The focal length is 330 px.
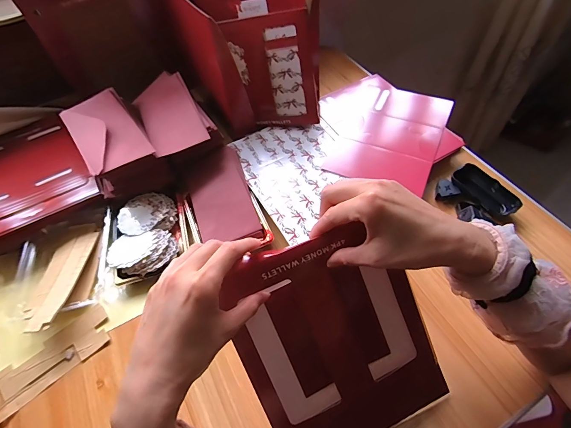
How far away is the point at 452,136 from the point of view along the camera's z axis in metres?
0.59

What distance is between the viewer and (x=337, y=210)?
0.980 ft

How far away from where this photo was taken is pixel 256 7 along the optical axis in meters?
0.56

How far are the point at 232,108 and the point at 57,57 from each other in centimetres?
32.8

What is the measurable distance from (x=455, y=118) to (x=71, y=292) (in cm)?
159.8

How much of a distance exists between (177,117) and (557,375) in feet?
2.11

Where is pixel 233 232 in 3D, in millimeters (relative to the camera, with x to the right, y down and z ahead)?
(-81, 29, 530)

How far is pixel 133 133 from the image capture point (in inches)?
21.95

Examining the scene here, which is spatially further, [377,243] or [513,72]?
[513,72]

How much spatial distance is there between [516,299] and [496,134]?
1.61m

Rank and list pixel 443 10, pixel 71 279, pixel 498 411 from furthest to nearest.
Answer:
1. pixel 443 10
2. pixel 71 279
3. pixel 498 411

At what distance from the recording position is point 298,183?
1.824 feet

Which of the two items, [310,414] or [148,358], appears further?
[310,414]

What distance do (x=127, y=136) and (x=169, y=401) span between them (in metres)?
0.44

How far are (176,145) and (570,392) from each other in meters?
0.61

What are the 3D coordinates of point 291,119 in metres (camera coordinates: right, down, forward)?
(0.013, -0.180, 0.623)

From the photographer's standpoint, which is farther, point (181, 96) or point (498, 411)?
point (181, 96)

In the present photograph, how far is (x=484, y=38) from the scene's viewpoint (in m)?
1.20

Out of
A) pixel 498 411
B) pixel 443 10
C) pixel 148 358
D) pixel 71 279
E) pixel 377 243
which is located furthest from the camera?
pixel 443 10

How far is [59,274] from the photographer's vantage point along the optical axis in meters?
0.51

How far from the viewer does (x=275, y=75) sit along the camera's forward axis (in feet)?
1.92

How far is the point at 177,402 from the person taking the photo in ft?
0.84

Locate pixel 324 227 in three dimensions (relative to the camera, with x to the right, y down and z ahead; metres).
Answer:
(0.039, 0.013, 0.319)
